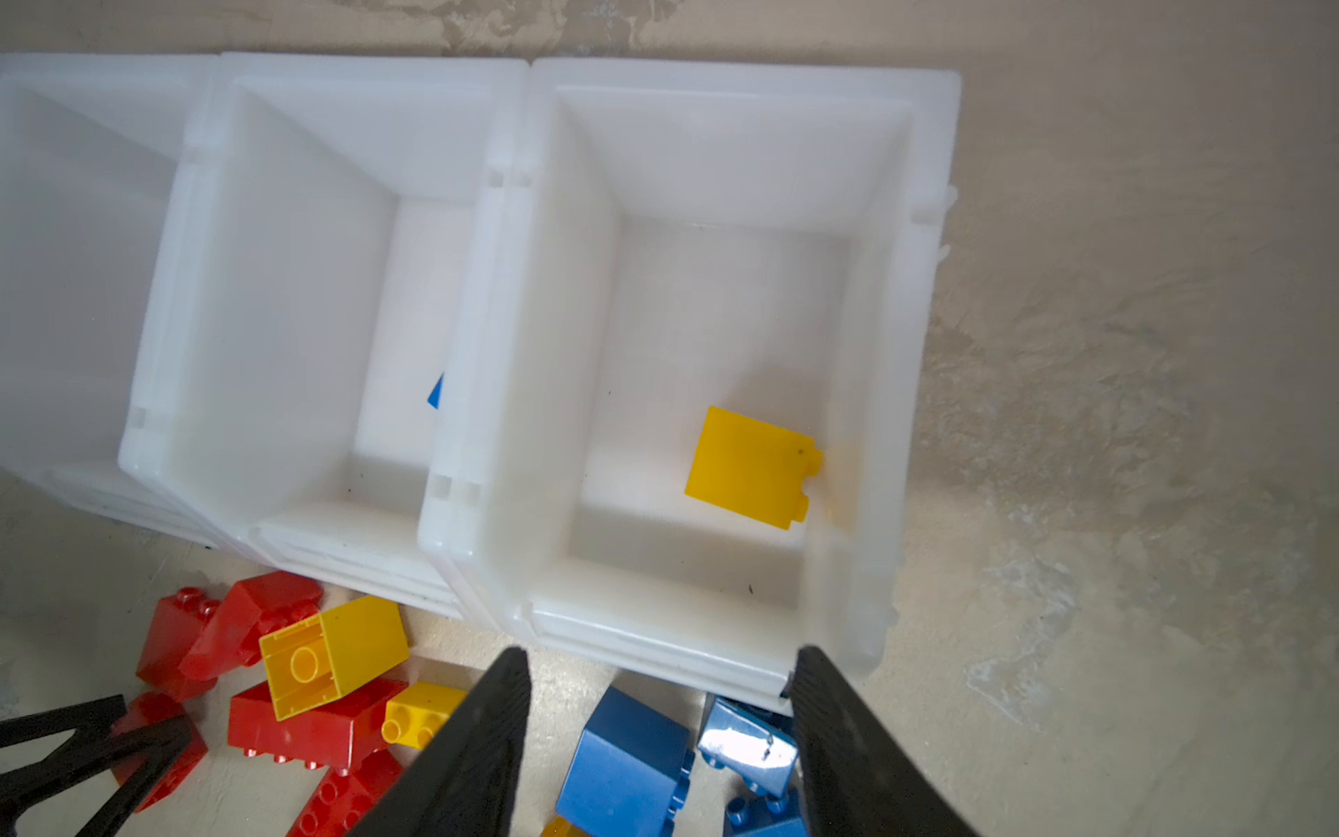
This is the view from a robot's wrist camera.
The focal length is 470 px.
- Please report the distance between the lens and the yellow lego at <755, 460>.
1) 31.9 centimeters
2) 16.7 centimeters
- 2
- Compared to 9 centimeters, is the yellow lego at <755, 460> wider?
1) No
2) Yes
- 1
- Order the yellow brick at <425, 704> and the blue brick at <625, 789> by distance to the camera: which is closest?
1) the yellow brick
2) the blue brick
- 2
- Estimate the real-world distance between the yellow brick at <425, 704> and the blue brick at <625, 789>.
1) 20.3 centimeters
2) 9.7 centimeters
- 2
